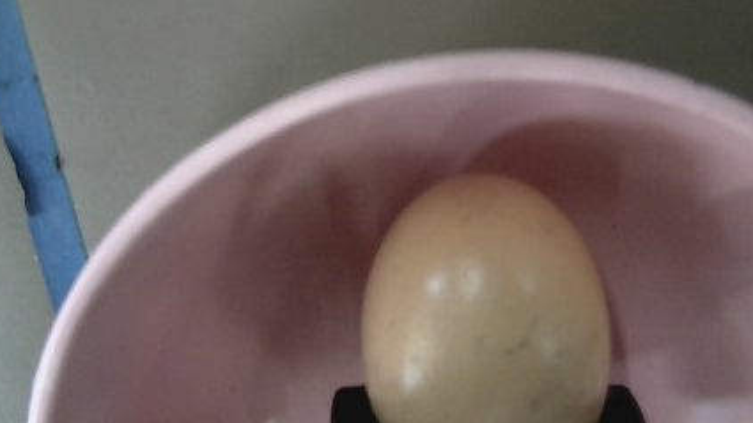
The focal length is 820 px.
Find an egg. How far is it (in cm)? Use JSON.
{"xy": [486, 315], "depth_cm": 13.1}
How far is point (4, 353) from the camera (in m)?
0.174
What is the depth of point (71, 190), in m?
0.164
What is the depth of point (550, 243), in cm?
13.7
